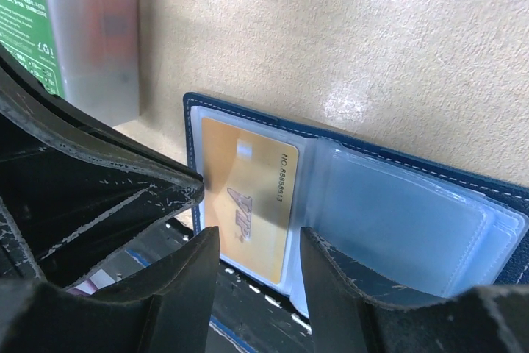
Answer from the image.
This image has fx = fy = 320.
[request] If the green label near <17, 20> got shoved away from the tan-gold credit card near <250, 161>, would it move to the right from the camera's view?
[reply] No.
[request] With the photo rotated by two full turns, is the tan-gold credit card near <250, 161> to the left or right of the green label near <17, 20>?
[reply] Right.
